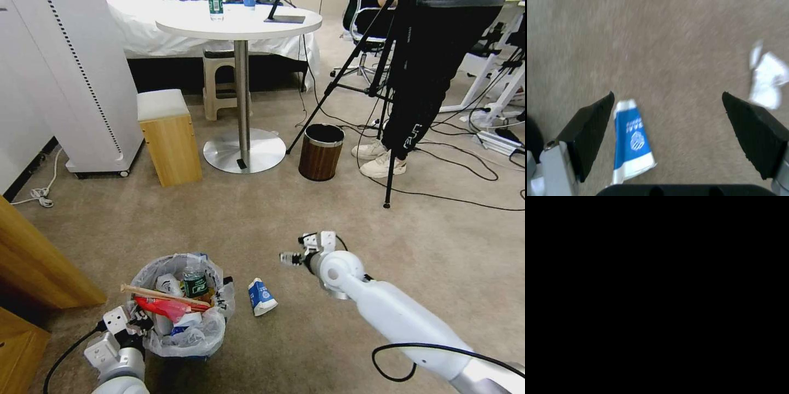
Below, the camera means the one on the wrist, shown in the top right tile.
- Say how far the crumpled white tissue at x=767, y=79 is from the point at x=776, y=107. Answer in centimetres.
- 4.4 centimetres
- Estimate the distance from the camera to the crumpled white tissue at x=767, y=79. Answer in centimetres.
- 25.5 centimetres
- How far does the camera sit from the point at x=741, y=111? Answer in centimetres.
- 9.8 centimetres
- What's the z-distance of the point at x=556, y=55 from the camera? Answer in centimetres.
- 38.6 centimetres
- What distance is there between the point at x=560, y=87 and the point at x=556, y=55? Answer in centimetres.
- 7.7 centimetres
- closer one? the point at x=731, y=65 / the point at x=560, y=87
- The point at x=731, y=65
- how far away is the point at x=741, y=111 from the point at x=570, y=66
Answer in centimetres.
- 41.9 centimetres
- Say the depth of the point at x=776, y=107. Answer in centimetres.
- 24.7 centimetres
